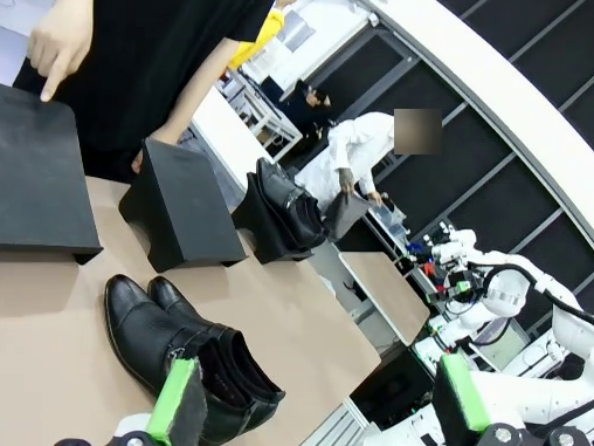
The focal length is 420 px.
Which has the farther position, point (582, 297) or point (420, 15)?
point (420, 15)

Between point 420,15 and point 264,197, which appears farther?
point 420,15

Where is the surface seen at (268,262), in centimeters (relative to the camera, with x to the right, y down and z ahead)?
(-7.3, 10.0, 106.7)

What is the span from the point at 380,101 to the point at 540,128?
6.137ft

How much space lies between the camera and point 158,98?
800 mm

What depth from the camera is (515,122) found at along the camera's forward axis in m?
3.872

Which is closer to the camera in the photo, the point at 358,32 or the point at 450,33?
the point at 450,33

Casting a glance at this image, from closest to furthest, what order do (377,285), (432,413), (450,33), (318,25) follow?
(432,413)
(377,285)
(450,33)
(318,25)

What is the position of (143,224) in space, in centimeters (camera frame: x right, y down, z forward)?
(-27.3, 0.0, 72.2)

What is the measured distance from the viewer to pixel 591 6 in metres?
3.409

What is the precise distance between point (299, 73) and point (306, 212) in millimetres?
4184

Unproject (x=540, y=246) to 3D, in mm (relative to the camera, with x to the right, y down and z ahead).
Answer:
(2548, 218, 3934)

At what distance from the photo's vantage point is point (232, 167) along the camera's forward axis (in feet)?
4.670

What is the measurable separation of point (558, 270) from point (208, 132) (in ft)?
12.811

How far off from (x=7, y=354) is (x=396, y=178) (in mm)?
4602

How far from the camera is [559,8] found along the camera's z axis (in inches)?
141.30

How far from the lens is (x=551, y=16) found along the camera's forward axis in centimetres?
363.9

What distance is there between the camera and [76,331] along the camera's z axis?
1.537 feet

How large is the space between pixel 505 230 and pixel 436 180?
93.2cm

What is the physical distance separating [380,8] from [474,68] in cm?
134.7

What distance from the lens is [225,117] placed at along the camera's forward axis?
183.6 centimetres

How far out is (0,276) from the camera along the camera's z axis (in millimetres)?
422

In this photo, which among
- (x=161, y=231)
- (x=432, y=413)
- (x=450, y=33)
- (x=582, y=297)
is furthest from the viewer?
(x=450, y=33)
